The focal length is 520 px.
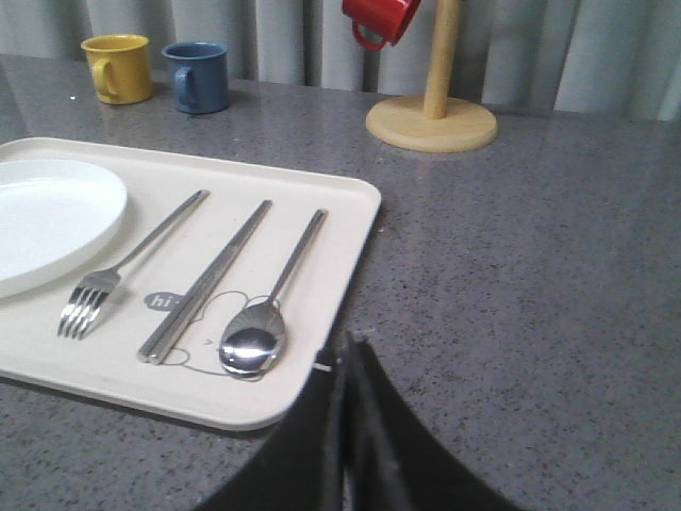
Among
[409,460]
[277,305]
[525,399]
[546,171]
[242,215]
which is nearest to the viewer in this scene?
[409,460]

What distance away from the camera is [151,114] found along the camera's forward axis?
628 millimetres

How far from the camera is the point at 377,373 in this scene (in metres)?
0.10

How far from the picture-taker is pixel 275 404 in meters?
0.28

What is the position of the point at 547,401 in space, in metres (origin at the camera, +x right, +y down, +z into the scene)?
(0.113, 0.085, 0.285)

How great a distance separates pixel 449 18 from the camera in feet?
1.78

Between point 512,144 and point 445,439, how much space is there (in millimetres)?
395

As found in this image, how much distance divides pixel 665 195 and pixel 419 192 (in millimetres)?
223

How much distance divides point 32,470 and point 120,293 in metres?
0.13

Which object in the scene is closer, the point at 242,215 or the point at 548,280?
the point at 548,280

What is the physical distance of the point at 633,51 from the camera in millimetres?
618

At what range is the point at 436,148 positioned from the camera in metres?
0.55

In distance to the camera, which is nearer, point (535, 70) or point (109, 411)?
point (109, 411)

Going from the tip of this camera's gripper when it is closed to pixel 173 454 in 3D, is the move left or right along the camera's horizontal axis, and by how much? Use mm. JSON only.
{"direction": "left", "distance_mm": 82}

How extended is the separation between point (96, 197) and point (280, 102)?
0.987 ft

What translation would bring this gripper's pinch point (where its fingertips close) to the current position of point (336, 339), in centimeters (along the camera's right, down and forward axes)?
(-0.3, 2.7, 20.6)

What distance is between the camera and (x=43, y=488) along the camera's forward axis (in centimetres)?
24.0

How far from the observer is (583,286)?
36.8cm

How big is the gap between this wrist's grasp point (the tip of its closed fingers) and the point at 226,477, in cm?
16.0

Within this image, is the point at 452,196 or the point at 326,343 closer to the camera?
the point at 326,343

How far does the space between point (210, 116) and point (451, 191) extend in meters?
0.31

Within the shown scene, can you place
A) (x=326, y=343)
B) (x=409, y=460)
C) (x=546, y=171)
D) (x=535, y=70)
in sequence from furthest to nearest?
(x=535, y=70)
(x=546, y=171)
(x=326, y=343)
(x=409, y=460)

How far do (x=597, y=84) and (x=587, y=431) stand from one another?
20.02 inches

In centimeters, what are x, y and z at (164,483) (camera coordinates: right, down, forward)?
(-7.9, 11.0, 24.2)

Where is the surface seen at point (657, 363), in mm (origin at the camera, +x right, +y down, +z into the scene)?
(187, 70, 309)

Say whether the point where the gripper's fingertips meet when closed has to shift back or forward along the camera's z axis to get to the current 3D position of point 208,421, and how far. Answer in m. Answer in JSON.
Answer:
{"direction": "forward", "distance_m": 0.143}

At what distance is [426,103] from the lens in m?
0.60
